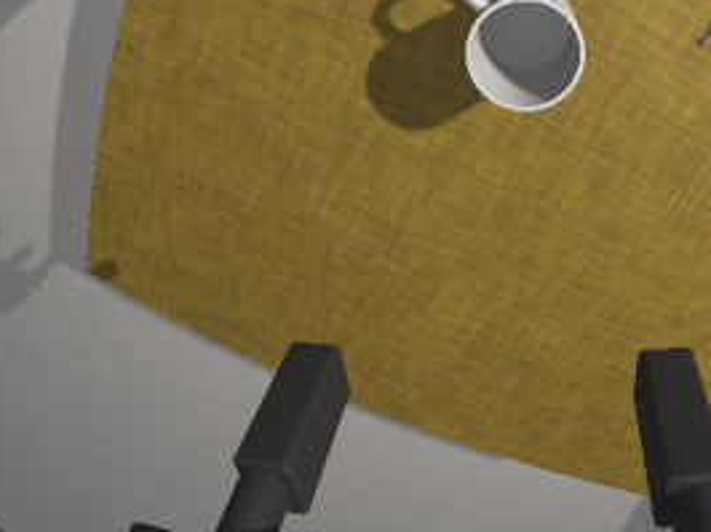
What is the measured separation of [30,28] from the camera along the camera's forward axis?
1.422 meters

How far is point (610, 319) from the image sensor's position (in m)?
0.545

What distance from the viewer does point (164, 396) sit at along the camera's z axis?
6.810 ft

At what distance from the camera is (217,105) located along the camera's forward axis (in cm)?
52.5

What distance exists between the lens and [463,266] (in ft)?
1.803

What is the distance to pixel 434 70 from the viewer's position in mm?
455

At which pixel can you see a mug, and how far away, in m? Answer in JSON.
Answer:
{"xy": [519, 41], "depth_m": 0.420}

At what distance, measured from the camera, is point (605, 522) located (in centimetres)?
195.5
